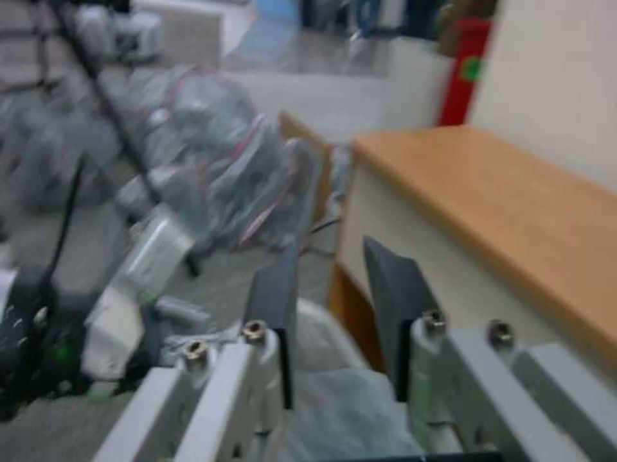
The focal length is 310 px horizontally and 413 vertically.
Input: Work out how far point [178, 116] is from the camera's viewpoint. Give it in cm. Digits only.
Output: 98.4
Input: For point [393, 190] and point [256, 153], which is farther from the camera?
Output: point [256, 153]
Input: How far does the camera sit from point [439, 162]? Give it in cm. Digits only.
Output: 43.0
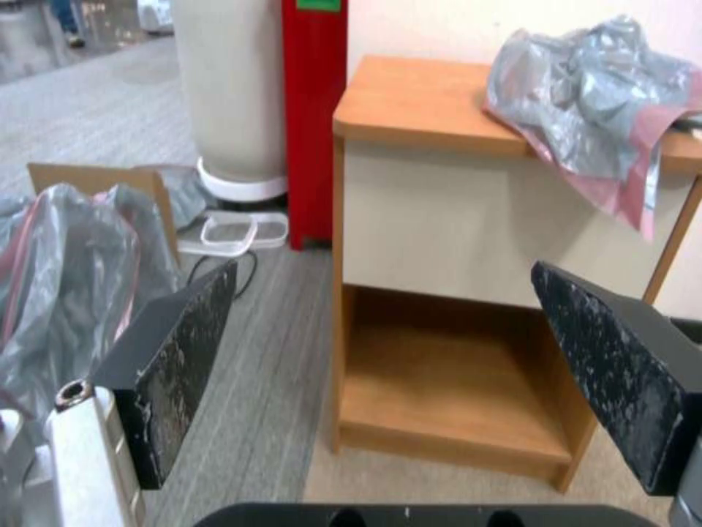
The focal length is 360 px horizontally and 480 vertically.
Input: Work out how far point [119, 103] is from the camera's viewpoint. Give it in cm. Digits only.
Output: 198.1
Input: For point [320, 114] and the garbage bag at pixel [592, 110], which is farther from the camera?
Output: point [320, 114]
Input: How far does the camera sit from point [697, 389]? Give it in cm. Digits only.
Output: 6.8
